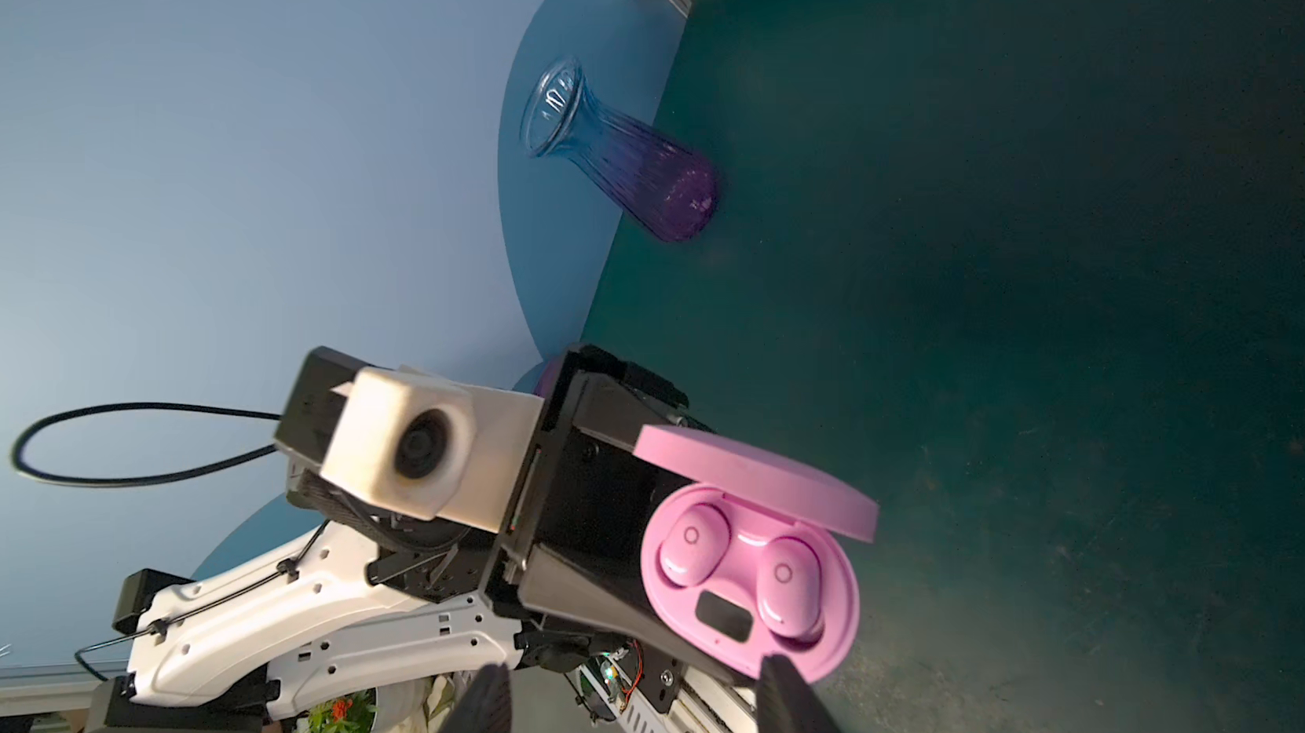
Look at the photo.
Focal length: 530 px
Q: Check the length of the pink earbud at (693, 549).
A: 2.1 cm
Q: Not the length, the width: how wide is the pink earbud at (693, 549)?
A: 1.4 cm
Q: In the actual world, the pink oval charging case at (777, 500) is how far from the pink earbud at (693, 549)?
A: 3.6 cm
